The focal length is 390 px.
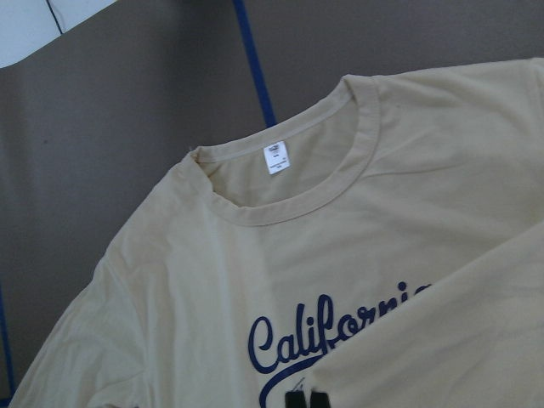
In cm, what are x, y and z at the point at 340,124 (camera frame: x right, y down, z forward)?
(5.7, -6.6, 33.3)

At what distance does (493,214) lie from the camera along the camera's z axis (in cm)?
27.9

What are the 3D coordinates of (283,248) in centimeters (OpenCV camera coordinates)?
(0.9, 4.0, 34.3)

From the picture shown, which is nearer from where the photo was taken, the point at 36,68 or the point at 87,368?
the point at 87,368

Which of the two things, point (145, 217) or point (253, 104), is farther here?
point (145, 217)

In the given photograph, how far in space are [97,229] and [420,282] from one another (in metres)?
0.331

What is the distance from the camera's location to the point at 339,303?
1.048ft

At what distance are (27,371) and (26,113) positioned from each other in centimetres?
30.6

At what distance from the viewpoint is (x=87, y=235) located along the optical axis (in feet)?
1.418

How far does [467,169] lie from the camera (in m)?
0.288

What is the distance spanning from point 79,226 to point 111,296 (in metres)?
0.089

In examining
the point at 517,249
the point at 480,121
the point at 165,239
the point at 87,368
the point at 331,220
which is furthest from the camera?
the point at 87,368

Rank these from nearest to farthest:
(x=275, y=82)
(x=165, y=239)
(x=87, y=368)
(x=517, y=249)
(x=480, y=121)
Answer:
(x=517, y=249)
(x=480, y=121)
(x=275, y=82)
(x=165, y=239)
(x=87, y=368)

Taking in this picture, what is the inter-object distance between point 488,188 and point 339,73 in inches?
5.90

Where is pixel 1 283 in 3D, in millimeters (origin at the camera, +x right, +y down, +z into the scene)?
(-334, 99, 481)

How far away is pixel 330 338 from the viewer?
0.319 m

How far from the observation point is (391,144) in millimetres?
314

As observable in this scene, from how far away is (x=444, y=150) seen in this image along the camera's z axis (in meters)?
0.297

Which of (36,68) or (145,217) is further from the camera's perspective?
(36,68)

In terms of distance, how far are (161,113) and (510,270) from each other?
336mm

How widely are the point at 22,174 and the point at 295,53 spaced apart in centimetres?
36.3

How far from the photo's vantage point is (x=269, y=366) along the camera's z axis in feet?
1.109

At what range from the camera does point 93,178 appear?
1.424 feet
